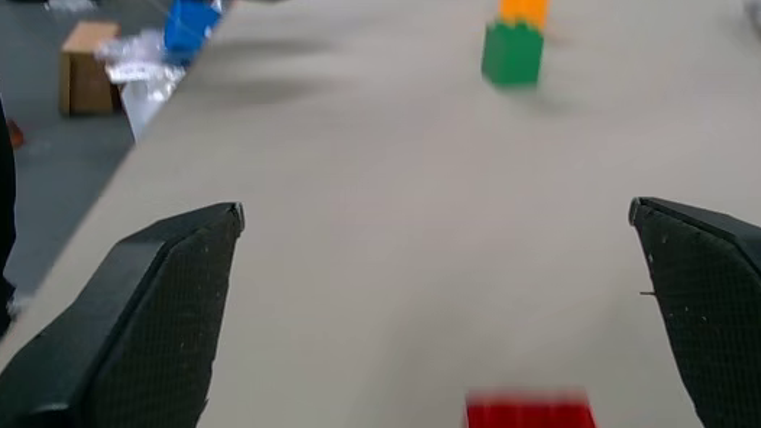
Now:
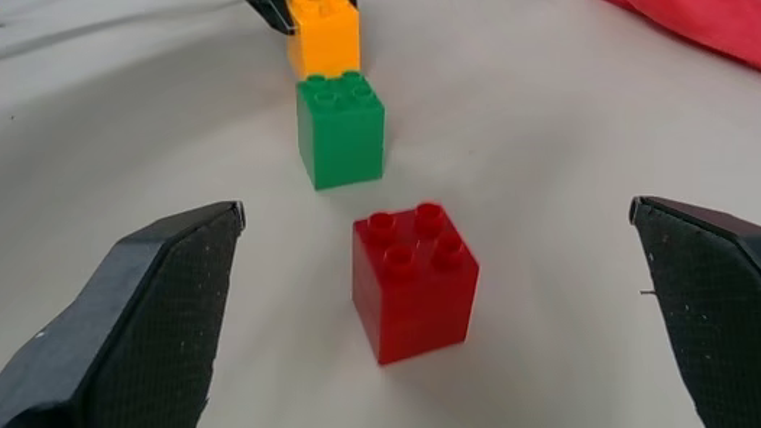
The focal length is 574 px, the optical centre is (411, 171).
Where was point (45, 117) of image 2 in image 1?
[211, 183]
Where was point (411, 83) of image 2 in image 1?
[584, 201]
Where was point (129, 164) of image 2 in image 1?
[271, 246]
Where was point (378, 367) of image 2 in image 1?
out of view
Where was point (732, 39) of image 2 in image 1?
out of view
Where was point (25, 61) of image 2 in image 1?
[212, 123]
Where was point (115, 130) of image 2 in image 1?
[267, 207]
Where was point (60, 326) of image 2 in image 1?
on the gripper
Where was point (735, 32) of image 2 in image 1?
out of view
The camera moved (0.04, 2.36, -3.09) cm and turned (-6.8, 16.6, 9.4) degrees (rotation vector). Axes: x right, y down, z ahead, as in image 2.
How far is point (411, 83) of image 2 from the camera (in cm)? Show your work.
In image 1: (584, 201)
Lens distortion: small
Corrected for the turn = (584, 201) rotated by (6.8, -16.6, -9.4) degrees = (410, 119)
Shift in y = 119 − 83 = 36 px
Pixels from centre = 119 − 171 = -52 px
Depth = (focal length × move down − pixels from centre × move ahead) / shift = (574 × 2.36 − (-52) × (-3.09)) / 36 = (1354.64 − 160.68) / 36 = 1193.96 / 36 = 33.2 cm
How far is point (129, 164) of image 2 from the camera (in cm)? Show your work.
In image 1: (271, 246)
Lens distortion: small
Corrected for the turn = (271, 246) rotated by (6.8, -16.6, -9.4) degrees = (90, 221)
Shift in y = 221 − 164 = 57 px
Pixels from centre = 221 − 171 = 50 px
Depth = (focal length × move down − pixels from centre × move ahead) / shift = (574 × 2.36 − 50 × (-3.09)) / 57 = (1354.64 − (-154.5)) / 57 = 1509.14 / 57 = 26.5 cm
